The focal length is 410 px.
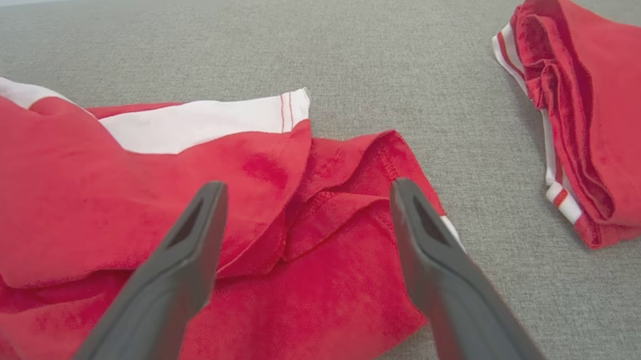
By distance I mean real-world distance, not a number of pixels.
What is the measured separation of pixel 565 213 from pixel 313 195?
0.384ft

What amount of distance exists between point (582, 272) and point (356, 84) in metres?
0.170

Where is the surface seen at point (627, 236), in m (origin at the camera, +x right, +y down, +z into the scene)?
(0.139, 0.026, 0.178)

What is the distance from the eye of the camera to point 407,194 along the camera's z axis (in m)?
0.102

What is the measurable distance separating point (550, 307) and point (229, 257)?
137 mm

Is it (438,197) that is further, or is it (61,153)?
(438,197)

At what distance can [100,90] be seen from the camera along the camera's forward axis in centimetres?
28.5

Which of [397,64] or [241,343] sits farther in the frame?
[397,64]

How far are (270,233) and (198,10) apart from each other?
30.8 centimetres

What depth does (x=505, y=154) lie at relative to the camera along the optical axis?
0.222 m

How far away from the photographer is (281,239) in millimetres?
173

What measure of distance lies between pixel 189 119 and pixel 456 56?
0.629ft

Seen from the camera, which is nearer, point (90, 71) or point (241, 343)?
point (241, 343)

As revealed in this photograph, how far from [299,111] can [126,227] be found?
0.103 m

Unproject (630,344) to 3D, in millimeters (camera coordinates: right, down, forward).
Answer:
(126, 67, 158)

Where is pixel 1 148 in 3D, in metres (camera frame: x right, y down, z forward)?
(-0.141, -0.014, 0.176)

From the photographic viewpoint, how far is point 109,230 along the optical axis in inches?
6.09

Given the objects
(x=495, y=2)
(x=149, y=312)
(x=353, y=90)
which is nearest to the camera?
(x=149, y=312)

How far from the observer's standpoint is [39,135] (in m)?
0.178

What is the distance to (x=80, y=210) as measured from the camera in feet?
0.520

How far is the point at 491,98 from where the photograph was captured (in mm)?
256

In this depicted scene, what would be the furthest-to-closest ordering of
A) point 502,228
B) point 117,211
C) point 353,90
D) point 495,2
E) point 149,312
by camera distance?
point 495,2
point 353,90
point 502,228
point 117,211
point 149,312

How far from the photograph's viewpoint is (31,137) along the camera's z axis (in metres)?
0.177
